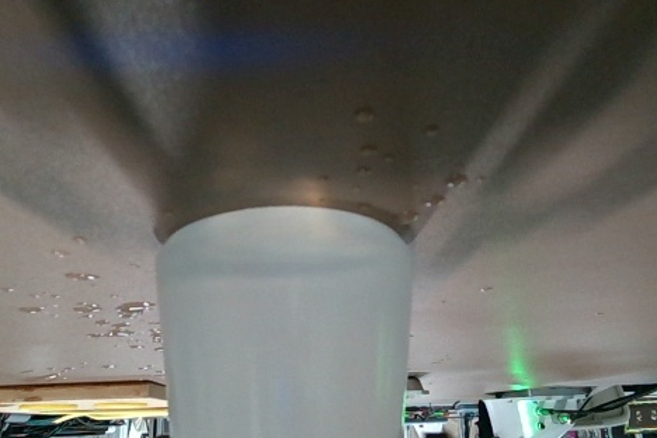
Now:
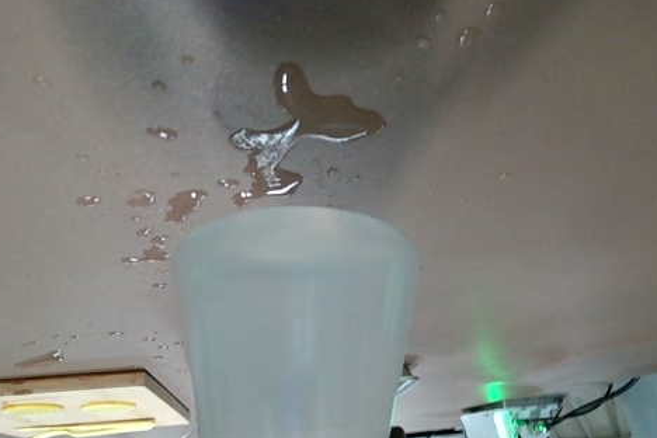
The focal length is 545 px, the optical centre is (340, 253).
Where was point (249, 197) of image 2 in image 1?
hidden
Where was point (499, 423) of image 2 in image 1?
[522, 410]
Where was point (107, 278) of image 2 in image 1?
[80, 343]
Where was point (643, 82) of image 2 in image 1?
[635, 238]
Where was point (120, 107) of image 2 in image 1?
[25, 266]
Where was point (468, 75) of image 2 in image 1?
[415, 240]
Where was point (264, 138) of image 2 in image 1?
hidden
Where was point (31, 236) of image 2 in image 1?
out of view
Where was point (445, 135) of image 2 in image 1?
hidden
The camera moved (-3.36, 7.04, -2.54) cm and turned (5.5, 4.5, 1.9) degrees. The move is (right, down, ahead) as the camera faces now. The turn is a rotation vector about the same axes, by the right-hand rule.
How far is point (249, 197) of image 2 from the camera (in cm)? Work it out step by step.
Match in image 1: hidden, so can't triangulate
Depth ≈ 24.3 cm
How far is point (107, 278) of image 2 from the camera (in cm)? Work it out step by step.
Match in image 1: (80, 343)
Lens distortion: small
Without the rotation = (80, 343) rotated by (-5.5, -4.5, -1.9) degrees = (23, 413)
Disparity in y = 413 - 278 = 135 px
Pixels from centre = 413 - 253 = 160 px
Depth = (focal length * move down - pixels from centre * move ahead) / disparity = (545 * 7.04 - 160 * (-2.54)) / 135 = (3836.8 - (-406.4)) / 135 = 4243.2 / 135 = 31.4 cm
